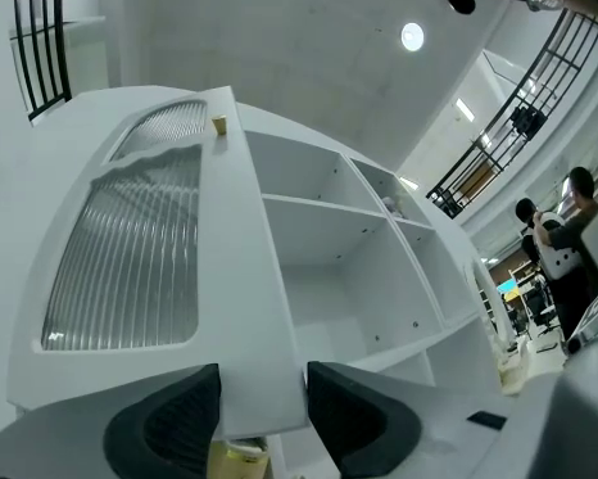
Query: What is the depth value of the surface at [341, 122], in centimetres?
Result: The depth is 457.3 cm.
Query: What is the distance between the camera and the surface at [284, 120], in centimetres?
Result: Around 160.9 cm.
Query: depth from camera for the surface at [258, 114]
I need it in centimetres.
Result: It's roughly 148.5 cm from the lens.
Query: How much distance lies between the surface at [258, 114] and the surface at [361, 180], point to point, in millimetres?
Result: It's about 1309 mm.
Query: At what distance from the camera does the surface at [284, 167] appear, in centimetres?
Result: 68.7 cm from the camera.
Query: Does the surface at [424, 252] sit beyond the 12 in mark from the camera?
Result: yes
